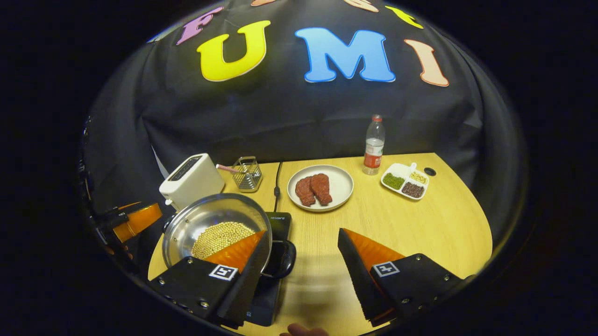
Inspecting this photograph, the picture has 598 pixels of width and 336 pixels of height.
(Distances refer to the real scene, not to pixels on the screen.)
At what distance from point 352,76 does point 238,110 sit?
1.477 feet

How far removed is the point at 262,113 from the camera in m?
0.516

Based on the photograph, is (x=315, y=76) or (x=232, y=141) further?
(x=232, y=141)

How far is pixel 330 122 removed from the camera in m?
0.540

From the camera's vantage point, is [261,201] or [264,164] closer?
[261,201]

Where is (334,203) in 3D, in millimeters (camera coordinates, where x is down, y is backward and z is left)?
(105, -423, -102)

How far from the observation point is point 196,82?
383mm

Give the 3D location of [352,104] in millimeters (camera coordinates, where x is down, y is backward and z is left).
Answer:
(-284, -480, -195)

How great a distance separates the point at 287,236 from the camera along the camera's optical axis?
0.927 feet

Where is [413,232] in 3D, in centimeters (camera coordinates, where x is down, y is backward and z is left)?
(17.8, -27.2, -29.3)

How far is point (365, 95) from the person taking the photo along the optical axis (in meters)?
0.450

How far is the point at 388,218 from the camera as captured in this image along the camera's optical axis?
33.7cm

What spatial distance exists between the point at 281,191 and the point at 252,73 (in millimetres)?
499

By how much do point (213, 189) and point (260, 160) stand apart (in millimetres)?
269

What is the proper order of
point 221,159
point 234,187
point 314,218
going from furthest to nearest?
point 221,159, point 234,187, point 314,218

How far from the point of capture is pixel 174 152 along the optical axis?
1.590 ft

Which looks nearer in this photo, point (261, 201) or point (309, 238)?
point (309, 238)

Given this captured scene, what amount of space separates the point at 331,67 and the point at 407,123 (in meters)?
0.391

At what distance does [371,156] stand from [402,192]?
0.561ft

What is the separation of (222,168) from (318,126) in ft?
1.276

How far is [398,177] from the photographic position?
44.3 centimetres

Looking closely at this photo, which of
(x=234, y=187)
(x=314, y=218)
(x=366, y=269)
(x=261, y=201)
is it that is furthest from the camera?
(x=234, y=187)

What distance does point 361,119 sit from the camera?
51.3 centimetres
